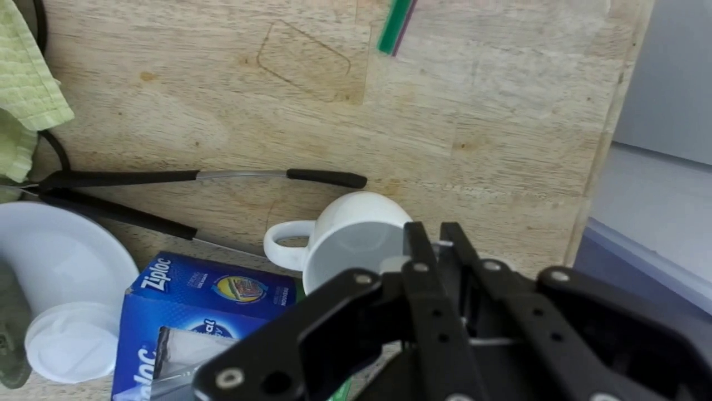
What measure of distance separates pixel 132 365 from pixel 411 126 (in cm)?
30.6

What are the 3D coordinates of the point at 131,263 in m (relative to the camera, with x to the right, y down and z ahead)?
(-0.204, 0.054, 0.367)

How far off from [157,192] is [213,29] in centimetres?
15.0

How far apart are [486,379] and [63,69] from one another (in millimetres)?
390

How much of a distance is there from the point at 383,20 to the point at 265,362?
312 mm

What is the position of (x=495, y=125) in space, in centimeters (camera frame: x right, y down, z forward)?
(12.6, -7.1, 37.2)

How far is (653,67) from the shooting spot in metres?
0.605

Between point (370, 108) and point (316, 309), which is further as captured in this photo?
point (370, 108)

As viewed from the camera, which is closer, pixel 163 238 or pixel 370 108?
pixel 370 108

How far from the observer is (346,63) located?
345 mm

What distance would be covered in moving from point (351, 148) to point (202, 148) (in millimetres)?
132

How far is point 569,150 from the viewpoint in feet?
1.261

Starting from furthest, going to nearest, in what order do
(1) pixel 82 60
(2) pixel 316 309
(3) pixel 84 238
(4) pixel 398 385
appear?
(3) pixel 84 238
(1) pixel 82 60
(2) pixel 316 309
(4) pixel 398 385

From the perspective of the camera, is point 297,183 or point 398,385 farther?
point 297,183

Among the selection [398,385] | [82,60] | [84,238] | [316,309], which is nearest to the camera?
[398,385]

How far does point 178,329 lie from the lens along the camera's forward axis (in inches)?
12.81

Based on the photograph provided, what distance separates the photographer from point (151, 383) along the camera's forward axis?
33.3 cm

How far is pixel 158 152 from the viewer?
0.357 metres

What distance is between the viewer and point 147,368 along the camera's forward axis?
33.0cm

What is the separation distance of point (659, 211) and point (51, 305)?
0.825 meters

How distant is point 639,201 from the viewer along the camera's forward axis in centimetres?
70.2

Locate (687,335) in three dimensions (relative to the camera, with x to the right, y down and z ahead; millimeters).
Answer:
(76, 30, 94)

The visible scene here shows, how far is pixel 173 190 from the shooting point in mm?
369
